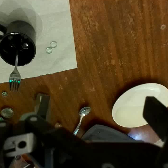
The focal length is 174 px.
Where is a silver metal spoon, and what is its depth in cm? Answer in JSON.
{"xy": [84, 112], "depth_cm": 63.4}
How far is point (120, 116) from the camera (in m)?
0.674
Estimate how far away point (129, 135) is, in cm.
77.4
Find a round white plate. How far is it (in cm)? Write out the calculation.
Location: (127, 111)
Edges: (117, 123), (162, 85)
Size in pixels = √((162 − 117)² + (123 − 85)²) = 59 px
True size ≈ 21.5 cm
Distance = focal length × true size ÷ size in pixels = 174 × 21.5 ÷ 59 = 63.4 cm
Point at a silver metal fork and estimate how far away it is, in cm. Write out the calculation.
Location: (15, 76)
Edges: (14, 91), (17, 52)
Size in pixels = √((17 − 14)² + (91 − 52)²) = 39 px
True size ≈ 9.4 cm
Distance = focal length × true size ÷ size in pixels = 174 × 9.4 ÷ 39 = 41.9 cm
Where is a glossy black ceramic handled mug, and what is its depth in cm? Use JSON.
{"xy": [18, 39], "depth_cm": 42.8}
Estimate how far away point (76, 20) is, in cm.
46.2
